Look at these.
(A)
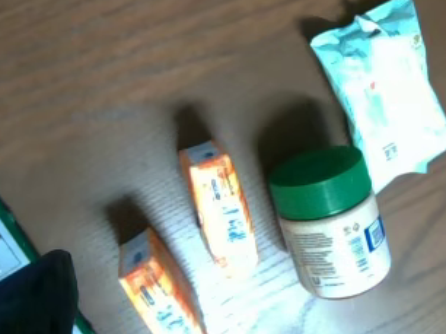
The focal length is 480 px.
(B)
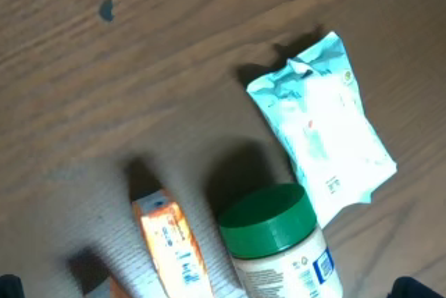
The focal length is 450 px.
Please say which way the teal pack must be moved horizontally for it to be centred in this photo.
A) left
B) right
A
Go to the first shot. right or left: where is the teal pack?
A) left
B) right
B
